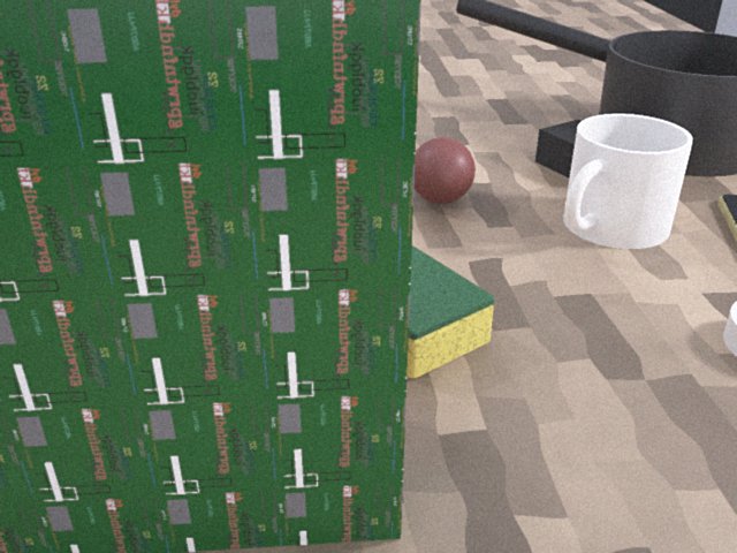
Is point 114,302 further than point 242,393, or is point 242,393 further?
point 242,393

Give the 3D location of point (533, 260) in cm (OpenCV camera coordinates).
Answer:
(12.6, -1.2, 56.4)

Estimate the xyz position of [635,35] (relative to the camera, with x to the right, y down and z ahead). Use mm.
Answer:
(280, -254, 779)

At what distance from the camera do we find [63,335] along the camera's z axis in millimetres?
271

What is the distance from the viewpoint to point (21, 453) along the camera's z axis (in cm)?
30.0

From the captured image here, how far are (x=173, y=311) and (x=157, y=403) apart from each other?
45 mm

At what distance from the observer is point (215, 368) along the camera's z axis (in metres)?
0.284

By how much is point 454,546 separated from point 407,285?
0.469ft

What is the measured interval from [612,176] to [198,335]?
38.4 cm

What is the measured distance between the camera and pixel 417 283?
0.468 metres

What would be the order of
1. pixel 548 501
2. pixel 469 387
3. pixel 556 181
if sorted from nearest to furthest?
pixel 548 501 < pixel 469 387 < pixel 556 181

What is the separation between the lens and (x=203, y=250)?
257 millimetres

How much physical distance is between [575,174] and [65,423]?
431mm

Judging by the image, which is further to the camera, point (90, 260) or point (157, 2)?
point (90, 260)

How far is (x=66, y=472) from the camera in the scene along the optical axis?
0.307m

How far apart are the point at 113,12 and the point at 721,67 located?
0.741 meters

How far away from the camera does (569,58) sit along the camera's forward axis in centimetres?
104.3

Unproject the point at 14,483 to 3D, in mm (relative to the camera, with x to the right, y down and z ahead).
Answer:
(-147, 86, 308)

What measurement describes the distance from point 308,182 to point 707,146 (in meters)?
0.554

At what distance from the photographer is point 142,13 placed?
215 mm

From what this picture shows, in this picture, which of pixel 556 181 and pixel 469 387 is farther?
pixel 556 181

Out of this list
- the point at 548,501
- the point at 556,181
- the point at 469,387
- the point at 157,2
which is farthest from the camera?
the point at 556,181

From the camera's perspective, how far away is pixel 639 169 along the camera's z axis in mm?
545
